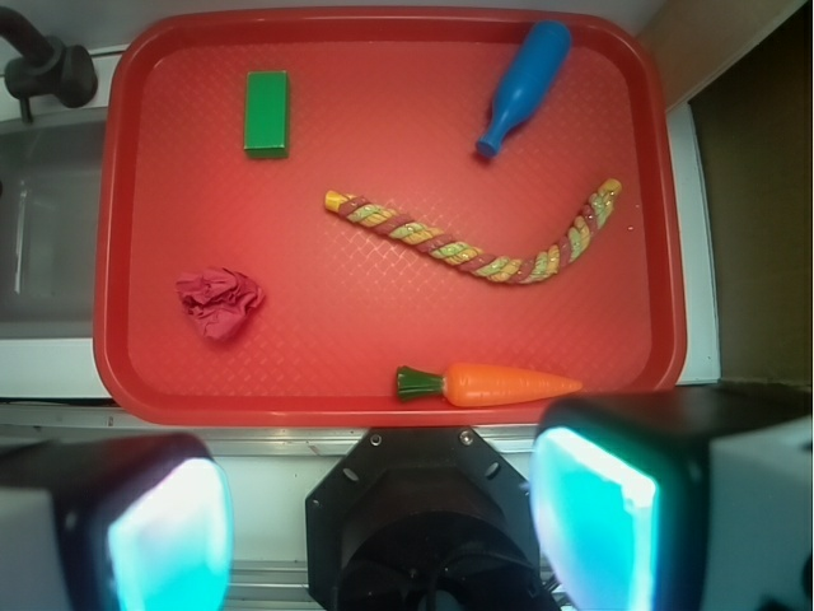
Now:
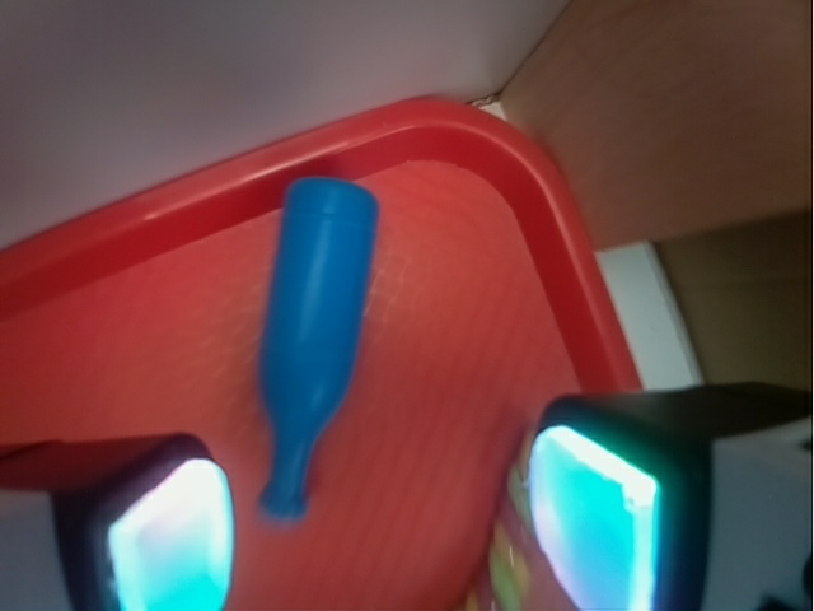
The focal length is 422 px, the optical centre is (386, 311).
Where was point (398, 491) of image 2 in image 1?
[537, 193]
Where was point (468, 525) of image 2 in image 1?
[566, 225]
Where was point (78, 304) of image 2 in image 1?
[421, 58]
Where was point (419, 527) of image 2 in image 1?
[541, 215]
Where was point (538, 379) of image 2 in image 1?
[622, 173]
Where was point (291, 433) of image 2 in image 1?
[507, 129]
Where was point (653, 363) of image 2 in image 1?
[686, 201]
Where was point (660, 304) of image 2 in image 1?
[697, 176]
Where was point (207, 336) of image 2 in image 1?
[474, 91]
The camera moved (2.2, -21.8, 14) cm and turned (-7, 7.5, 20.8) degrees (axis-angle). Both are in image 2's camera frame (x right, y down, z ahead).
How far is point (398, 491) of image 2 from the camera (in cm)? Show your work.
Match in image 1: (537, 193)
Lens distortion: small
Without the rotation = (537, 193) rotated by (7, -7.5, -20.8) degrees = (423, 103)
Shift in y = 103 - 491 = -388 px
Pixels from centre = 103 - 311 = -208 px
Depth = (focal length * move down - pixels from centre * move ahead) / shift = (422 * (-21.8) - (-208) * 14) / (-388) = (-9199.6 - (-2912)) / (-388) = -6287.6 / (-388) = 16.2 cm
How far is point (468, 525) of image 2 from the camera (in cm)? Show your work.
Match in image 1: (566, 225)
Lens distortion: small
Without the rotation = (566, 225) rotated by (7, -7.5, -20.8) degrees = (460, 126)
Shift in y = 126 - 525 = -399 px
Pixels from centre = 126 - 311 = -185 px
Depth = (focal length * move down - pixels from centre * move ahead) / shift = (422 * (-21.8) - (-185) * 14) / (-399) = (-9199.6 - (-2590)) / (-399) = -6609.6 / (-399) = 16.6 cm
